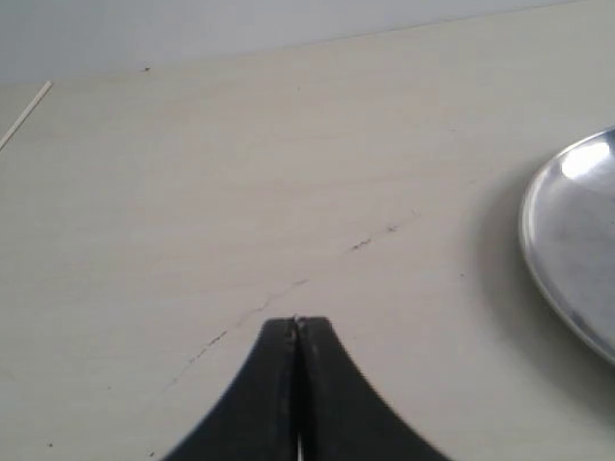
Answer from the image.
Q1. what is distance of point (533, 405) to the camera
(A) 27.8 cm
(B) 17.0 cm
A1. A

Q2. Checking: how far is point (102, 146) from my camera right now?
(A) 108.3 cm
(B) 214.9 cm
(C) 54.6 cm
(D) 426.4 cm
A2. C

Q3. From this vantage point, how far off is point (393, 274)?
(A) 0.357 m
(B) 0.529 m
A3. A

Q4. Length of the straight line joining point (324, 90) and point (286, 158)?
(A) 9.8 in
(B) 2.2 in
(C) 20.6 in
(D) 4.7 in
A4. D

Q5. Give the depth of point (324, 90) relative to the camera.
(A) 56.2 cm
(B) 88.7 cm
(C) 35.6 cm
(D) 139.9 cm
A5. A

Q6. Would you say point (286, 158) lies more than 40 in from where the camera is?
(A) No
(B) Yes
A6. A

